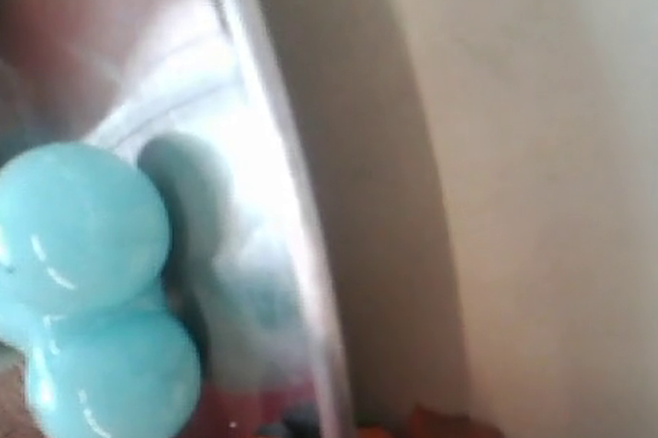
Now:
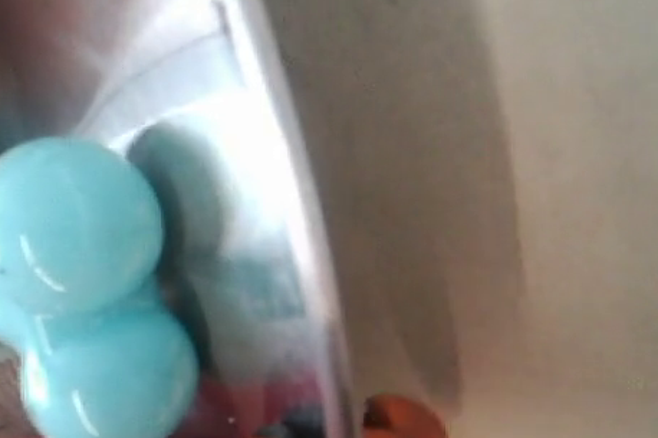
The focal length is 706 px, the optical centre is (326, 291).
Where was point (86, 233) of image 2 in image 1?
moved
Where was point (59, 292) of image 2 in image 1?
moved
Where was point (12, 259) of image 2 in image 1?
moved
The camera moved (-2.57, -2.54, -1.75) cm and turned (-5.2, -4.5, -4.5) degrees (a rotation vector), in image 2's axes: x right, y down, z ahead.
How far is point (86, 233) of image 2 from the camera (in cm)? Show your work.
In image 1: it moved, so can't triangulate
Estimated depth ≈ 10.6 cm
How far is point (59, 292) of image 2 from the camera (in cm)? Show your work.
In image 1: it moved, so can't triangulate
Estimated depth ≈ 10.5 cm
